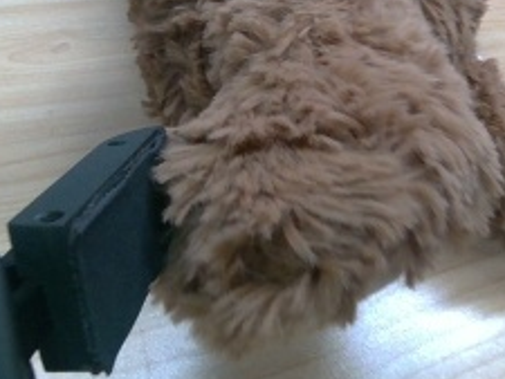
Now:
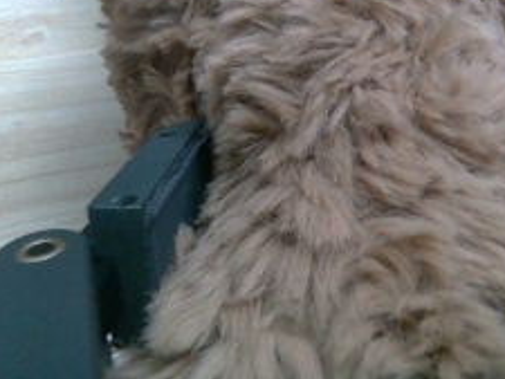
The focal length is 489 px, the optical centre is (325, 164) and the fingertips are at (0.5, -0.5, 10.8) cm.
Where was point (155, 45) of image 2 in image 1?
[176, 24]
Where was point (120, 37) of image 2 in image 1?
[149, 22]
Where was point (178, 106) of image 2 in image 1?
[192, 67]
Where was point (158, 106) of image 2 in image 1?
[175, 74]
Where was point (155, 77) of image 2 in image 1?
[175, 49]
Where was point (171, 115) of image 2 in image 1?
[186, 76]
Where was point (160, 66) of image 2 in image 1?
[179, 40]
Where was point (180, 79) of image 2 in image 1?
[194, 48]
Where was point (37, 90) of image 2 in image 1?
[64, 87]
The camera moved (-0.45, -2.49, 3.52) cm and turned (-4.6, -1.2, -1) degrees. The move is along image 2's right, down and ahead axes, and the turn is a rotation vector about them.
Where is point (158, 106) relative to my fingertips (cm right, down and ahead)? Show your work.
Same point in image 1: (175, 74)
Lens distortion: small
Corrected for the turn = (175, 74) rotated by (4.6, 1.2, 1) degrees = (185, 31)
Parallax in y = 31 - 106 = -75 px
Pixels from centre = 31 - 164 = -133 px
Depth = (focal length × move down - pixels from centre × move ahead) / parallax = (489 × (-2.49) - (-133) × 3.52) / (-75) = (-1217.61 - (-468.16)) / (-75) = -749.45 / (-75) = 10.0 cm
Right of the camera = (x - centre x) × depth / focal length = (158 - 325) × 10.0 / 489 = -3.4 cm
Down from the camera = (y - centre y) × depth / focal length = (106 - 164) × 10.0 / 489 = -1.2 cm
Offset = (right, down, depth) - fingertips = (-3.4, -1.2, 10.0) - (0.5, -0.5, 10.8) = (-3.9, -0.7, -0.8) cm
Between the fingers? maybe
